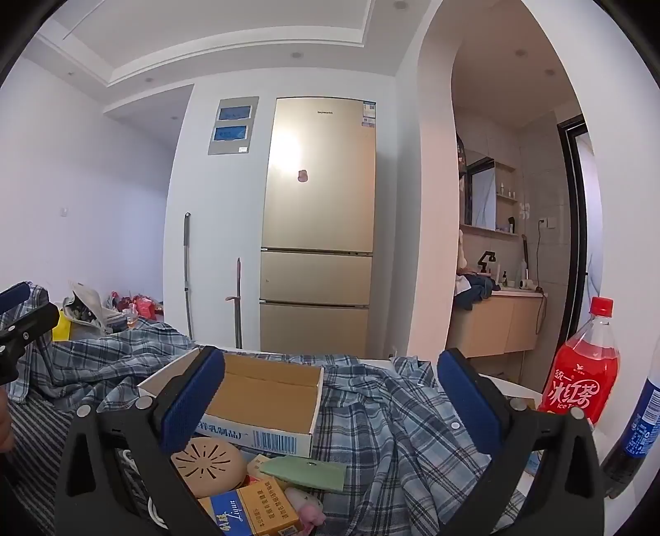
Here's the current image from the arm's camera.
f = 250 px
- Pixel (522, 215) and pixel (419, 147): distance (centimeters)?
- 124.5 centimeters
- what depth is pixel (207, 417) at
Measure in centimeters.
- 23.7 centimeters
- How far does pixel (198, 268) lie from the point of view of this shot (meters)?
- 1.655 meters
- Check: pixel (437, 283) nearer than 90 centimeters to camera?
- no
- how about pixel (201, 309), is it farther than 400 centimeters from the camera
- no
